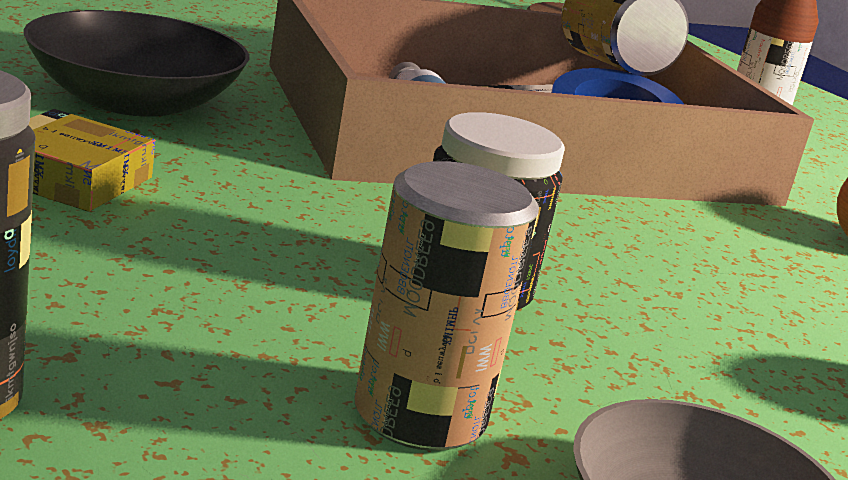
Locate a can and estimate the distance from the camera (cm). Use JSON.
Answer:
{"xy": [443, 303], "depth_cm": 51.5}

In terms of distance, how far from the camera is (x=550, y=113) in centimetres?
86.1

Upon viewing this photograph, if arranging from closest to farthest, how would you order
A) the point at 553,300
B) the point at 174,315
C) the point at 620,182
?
the point at 174,315 → the point at 553,300 → the point at 620,182

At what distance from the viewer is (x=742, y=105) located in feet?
3.306

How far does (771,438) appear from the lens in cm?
56.3

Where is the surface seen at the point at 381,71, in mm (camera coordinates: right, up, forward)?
(-39, 154, 1080)

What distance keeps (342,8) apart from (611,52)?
0.782 feet

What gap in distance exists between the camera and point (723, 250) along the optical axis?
84.7cm

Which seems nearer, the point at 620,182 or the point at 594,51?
the point at 620,182

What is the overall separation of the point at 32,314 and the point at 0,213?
148 millimetres

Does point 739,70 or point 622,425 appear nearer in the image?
point 622,425

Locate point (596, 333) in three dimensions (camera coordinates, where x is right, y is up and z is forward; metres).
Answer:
(0.101, -0.055, 0.692)

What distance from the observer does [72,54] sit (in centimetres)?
92.7

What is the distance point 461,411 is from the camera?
1.777ft

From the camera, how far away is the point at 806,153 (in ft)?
3.634

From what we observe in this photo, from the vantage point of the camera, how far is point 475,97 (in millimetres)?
838

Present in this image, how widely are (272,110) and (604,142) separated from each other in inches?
10.44

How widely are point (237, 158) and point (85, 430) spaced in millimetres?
352
